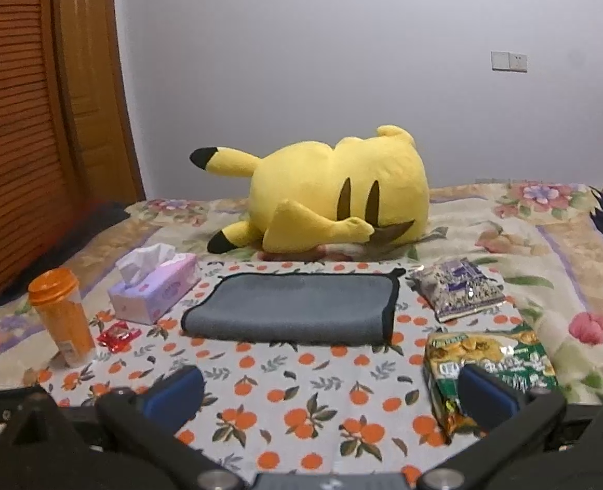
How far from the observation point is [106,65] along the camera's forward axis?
174.1cm

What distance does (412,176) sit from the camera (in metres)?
0.72

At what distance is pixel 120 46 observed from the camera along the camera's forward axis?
1.84 m

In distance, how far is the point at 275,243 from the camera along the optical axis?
2.514 ft

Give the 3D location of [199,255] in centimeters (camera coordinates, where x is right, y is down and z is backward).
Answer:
(-24.0, 2.2, -88.3)

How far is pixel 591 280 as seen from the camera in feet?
1.82

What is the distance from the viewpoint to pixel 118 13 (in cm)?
174.3

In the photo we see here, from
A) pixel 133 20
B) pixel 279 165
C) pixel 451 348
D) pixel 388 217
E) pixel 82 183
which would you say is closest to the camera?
pixel 451 348

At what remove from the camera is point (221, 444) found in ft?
1.14

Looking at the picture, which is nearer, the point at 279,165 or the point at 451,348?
the point at 451,348

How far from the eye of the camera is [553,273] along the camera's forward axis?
590 mm

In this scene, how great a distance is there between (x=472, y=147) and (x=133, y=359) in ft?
5.45

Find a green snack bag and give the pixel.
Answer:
(487,368)

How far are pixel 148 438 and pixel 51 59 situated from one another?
1.24 m

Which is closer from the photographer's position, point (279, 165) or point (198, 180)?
point (279, 165)

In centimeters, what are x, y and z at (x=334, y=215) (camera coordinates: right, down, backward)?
(6.6, -5.9, -77.1)

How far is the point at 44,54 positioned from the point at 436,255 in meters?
1.20

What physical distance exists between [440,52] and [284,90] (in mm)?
752
